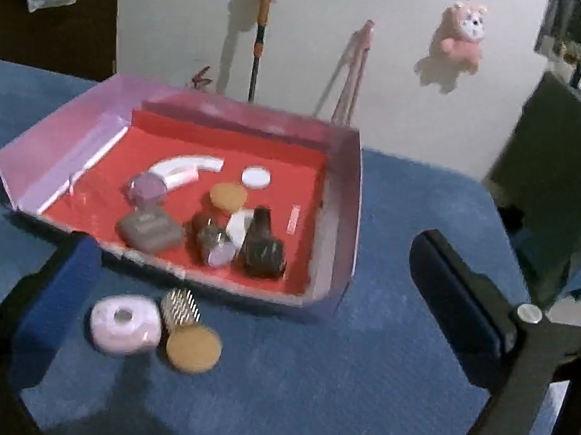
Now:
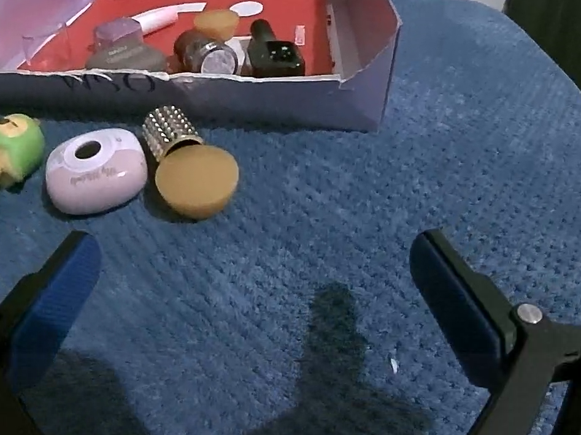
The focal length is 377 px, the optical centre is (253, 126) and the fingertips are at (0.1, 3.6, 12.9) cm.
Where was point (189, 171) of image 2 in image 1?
[189, 344]
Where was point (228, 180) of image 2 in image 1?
[213, 356]
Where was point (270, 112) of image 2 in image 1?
[252, 302]
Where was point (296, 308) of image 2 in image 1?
out of view
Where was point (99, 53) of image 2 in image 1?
[130, 210]
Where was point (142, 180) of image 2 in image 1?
[157, 342]
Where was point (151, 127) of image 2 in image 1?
[169, 305]
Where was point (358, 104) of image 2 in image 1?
[314, 312]
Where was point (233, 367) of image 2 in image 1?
out of view
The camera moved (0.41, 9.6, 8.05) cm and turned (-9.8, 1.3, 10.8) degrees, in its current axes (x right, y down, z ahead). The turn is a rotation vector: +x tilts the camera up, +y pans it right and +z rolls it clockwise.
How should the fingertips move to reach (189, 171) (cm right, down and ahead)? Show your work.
Same point in image 1: (189, 344)
Lens distortion: too large to triangulate
Depth by eye: about 16.6 cm
Right of the camera = (x - centre x) * depth / focal length = (189 - 253) * 16.6 / 377 = -2.8 cm
Down from the camera = (y - centre y) * depth / focal length = (171 - 126) * 16.6 / 377 = 2.0 cm
Offset = (right, down, depth) - fingertips = (-2.8, 2.0, 16.6) - (0.1, 3.6, 12.9) = (-2.9, -1.6, 3.7) cm
Between the fingers? no
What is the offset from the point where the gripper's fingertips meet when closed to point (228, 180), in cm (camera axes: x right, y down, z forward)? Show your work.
Same point in image 1: (213, 356)
Lens distortion: too large to triangulate
Depth by eye: about 16.2 cm
Right of the camera = (x - centre x) * depth / focal length = (228 - 253) * 16.2 / 377 = -1.1 cm
Down from the camera = (y - centre y) * depth / focal length = (180 - 126) * 16.2 / 377 = 2.3 cm
Offset = (right, down, depth) - fingertips = (-1.1, 2.3, 16.2) - (0.1, 3.6, 12.9) = (-1.2, -1.3, 3.3) cm
Between the fingers? no
